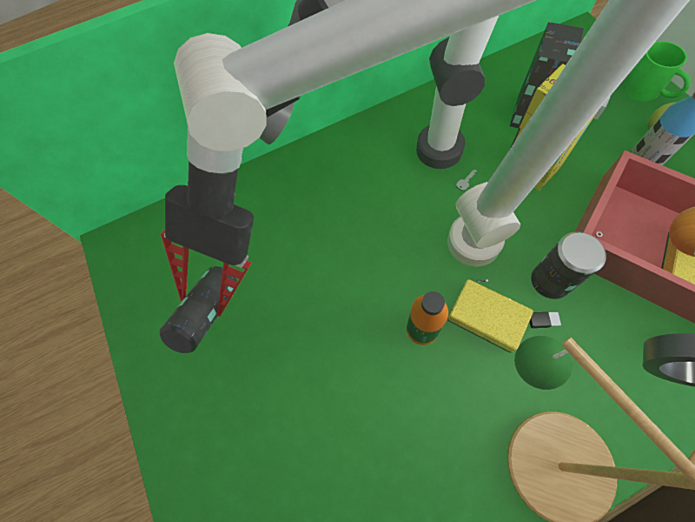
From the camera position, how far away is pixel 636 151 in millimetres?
760

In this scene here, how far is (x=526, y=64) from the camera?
2.978 ft

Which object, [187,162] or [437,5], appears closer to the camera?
[437,5]

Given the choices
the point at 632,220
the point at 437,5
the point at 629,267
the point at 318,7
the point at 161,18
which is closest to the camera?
the point at 437,5

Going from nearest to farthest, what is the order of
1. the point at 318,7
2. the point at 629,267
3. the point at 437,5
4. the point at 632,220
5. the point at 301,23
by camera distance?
the point at 437,5 → the point at 301,23 → the point at 318,7 → the point at 629,267 → the point at 632,220

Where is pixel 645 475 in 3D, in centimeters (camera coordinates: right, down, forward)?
(28.3, 20.4, 39.1)

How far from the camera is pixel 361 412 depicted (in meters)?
0.634

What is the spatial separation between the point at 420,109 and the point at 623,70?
51.9cm

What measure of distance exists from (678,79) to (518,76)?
0.468 m

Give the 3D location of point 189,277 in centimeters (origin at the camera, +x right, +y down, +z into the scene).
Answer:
(-28.7, 2.9, 74.7)

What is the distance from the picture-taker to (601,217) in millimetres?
740

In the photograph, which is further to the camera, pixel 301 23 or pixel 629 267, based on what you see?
pixel 629 267

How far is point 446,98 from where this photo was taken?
64.8cm

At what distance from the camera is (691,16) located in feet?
3.059

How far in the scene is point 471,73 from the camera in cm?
60.9

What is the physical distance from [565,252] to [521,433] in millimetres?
269

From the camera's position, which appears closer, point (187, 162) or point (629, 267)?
point (629, 267)

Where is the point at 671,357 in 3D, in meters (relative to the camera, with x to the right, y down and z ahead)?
(0.322, 0.095, 0.408)

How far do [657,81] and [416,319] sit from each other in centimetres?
70.2

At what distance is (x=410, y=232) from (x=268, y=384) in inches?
14.25

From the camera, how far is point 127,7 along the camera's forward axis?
0.537m

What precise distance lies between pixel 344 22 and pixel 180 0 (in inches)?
13.51

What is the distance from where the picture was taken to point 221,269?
62.5 centimetres
